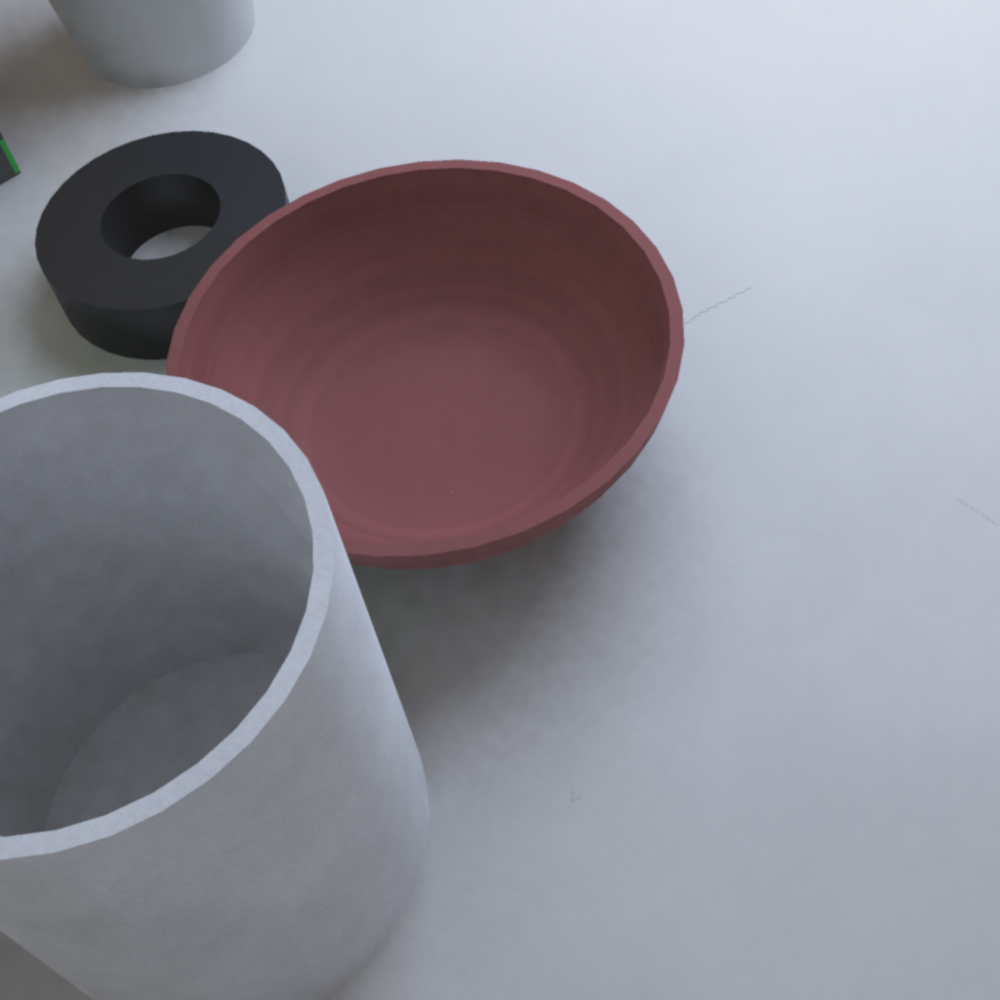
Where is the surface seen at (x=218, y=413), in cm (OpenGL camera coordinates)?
(-4.5, 1.4, -21.0)

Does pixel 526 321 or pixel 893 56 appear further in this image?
pixel 893 56

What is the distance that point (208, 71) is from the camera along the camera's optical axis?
0.410 meters

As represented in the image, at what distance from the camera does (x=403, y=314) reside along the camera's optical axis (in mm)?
335

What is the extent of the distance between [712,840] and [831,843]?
0.023m

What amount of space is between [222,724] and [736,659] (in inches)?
4.27

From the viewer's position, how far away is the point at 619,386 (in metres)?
0.306

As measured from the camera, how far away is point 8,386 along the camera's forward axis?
13.55 inches

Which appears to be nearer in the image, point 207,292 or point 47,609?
point 47,609

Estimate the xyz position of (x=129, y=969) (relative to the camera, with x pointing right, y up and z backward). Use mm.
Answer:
(-58, -74, -209)

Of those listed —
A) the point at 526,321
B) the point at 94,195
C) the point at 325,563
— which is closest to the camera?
the point at 325,563

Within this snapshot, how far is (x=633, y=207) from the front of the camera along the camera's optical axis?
0.358m

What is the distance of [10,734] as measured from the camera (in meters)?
0.253

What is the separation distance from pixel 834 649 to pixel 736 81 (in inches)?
7.31

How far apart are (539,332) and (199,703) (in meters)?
0.121

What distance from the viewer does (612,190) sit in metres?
0.363

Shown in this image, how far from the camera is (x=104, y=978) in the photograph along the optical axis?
0.215 meters

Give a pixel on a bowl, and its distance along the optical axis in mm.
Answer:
[445, 351], 330 mm
